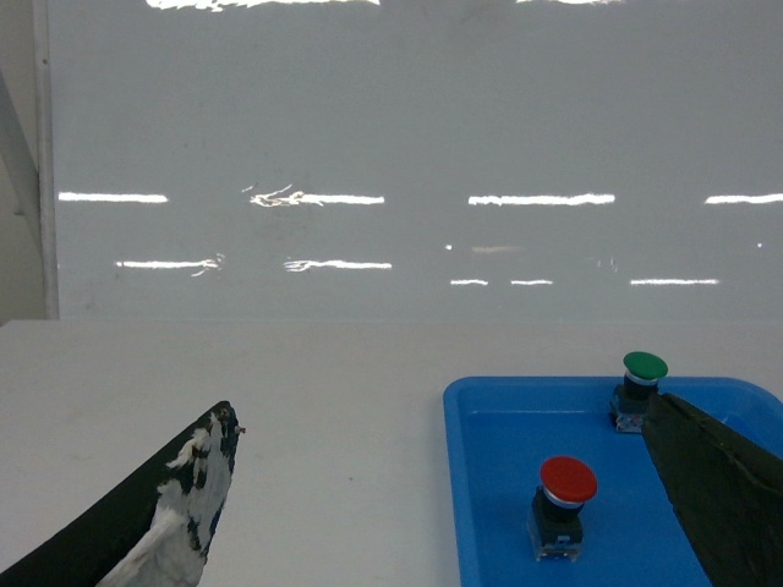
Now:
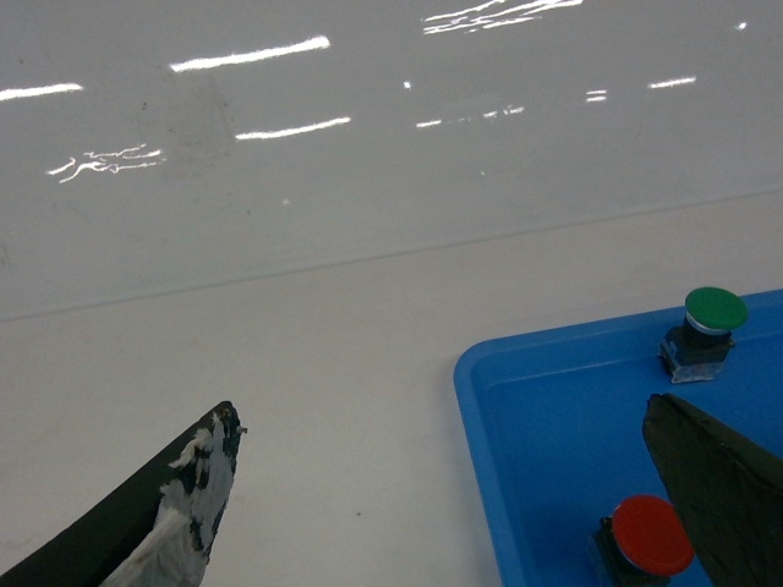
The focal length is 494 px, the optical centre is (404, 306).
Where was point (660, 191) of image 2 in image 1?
[630, 309]
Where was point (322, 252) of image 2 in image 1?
[357, 312]
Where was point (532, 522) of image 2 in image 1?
[487, 502]
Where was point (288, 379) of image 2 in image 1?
[314, 388]
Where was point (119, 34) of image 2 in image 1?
[255, 138]
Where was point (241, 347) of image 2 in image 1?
[281, 364]
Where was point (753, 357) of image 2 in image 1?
hidden
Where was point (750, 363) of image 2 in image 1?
hidden
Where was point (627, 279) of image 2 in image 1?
[594, 363]
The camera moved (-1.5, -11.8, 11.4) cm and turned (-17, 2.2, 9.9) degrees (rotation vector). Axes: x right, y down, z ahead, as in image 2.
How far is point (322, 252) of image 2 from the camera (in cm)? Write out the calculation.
Same point in image 1: (357, 312)
Lens distortion: small
Corrected for the turn = (357, 312) rotated by (17, -2.2, -9.9) degrees = (324, 172)
Disparity in y = 172 - 252 = -80 px
Pixels from centre = 172 - 306 = -134 px
Depth = (focal length * move down - pixels from centre * move ahead) / disparity = (494 * (-11.8) - (-134) * 11.4) / (-80) = (-5829.2 - (-1527.6)) / (-80) = -4301.6 / (-80) = 53.8 cm
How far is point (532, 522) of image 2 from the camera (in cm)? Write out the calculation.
Same point in image 1: (487, 502)
Lens distortion: small
Corrected for the turn = (487, 502) rotated by (17, -2.2, -9.9) degrees = (481, 332)
Disparity in y = 332 - 522 = -190 px
Pixels from centre = 332 - 306 = 26 px
Depth = (focal length * move down - pixels from centre * move ahead) / disparity = (494 * (-11.8) - 26 * 11.4) / (-190) = (-5829.2 - 296.4) / (-190) = -6125.6 / (-190) = 32.2 cm
